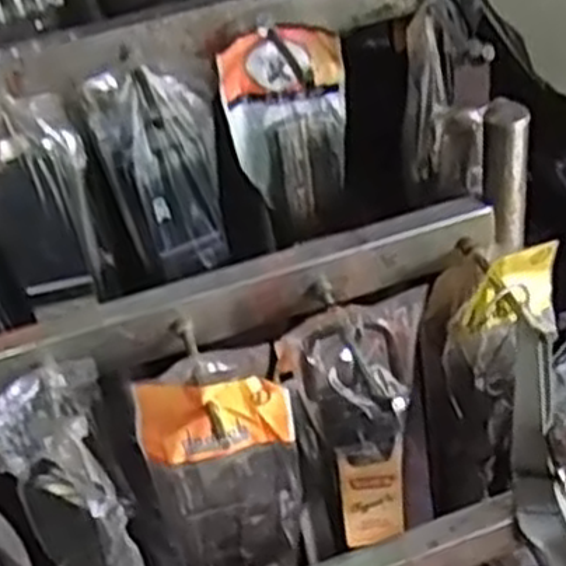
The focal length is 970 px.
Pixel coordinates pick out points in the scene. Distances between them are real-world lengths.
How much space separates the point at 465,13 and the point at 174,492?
302 mm

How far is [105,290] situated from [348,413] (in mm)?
175

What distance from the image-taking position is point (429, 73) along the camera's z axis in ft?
1.739

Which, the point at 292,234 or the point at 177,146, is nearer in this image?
the point at 177,146

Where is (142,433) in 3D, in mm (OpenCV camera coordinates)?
(-64, 69, 443)

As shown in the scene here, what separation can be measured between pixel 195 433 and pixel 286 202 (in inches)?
6.68

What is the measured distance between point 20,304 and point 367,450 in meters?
0.209

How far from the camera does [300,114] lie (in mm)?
535

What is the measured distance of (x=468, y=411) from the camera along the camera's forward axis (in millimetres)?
520

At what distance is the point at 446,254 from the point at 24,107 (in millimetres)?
221

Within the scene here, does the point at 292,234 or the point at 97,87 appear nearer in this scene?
the point at 97,87

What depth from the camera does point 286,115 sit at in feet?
1.753

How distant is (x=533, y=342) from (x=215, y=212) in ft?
0.661

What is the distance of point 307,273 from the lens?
0.489 m

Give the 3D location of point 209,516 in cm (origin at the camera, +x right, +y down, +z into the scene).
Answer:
(-3.6, 11.4, 46.8)

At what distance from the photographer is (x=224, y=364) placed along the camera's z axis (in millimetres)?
456

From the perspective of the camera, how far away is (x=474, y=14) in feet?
1.806

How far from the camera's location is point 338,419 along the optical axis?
47.7cm

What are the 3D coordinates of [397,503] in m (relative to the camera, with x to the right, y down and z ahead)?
(0.063, 0.123, 0.525)

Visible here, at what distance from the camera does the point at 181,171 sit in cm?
52.4
